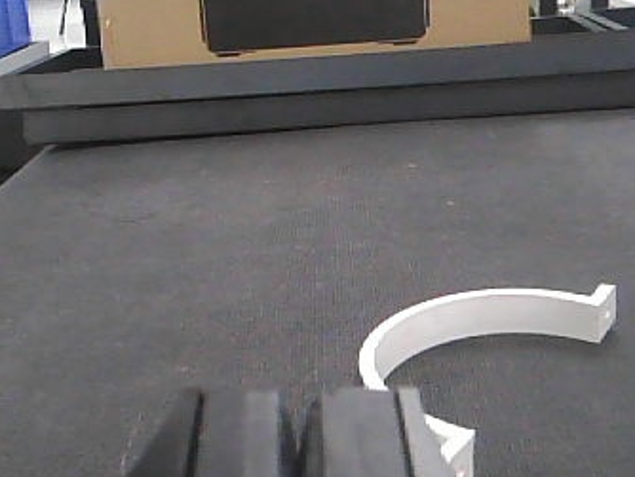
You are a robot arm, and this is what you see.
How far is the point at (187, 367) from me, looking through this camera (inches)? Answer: 20
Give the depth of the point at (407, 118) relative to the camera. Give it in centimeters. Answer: 100
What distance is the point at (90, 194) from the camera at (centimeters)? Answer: 85
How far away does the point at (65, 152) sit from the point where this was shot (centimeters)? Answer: 100
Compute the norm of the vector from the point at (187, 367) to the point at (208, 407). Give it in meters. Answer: 0.42
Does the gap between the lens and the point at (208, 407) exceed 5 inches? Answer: nope
